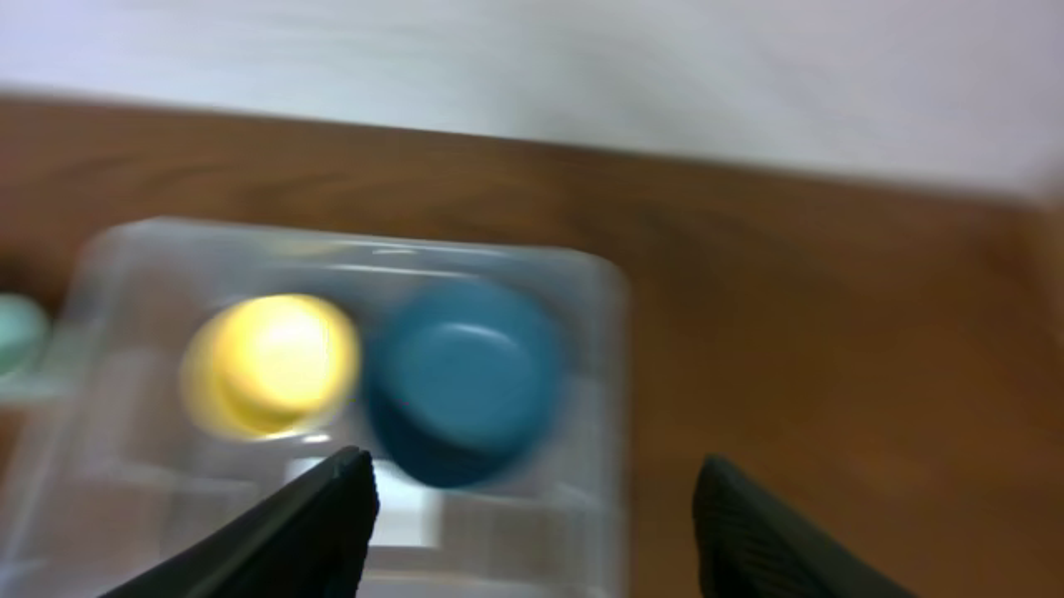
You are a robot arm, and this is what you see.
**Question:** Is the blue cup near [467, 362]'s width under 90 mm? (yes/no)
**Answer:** no

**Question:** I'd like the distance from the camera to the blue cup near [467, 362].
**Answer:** approximately 48.7 cm

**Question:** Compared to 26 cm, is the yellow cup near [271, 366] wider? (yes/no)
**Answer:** no

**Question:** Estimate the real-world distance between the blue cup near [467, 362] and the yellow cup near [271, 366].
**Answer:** approximately 16.7 cm

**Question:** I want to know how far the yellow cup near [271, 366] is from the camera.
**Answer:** approximately 45.7 cm

